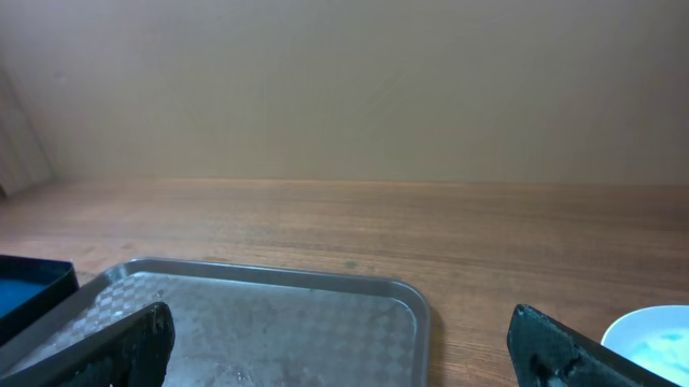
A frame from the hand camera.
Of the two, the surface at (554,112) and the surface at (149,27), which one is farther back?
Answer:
The surface at (149,27) is the farther one.
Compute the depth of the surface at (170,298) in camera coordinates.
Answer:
Somewhere near 15.8 inches.
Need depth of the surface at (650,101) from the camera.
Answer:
About 19.1 inches.
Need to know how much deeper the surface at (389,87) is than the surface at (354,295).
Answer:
It's 7.8 inches deeper.
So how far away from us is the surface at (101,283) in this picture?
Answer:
17.0 inches or so.
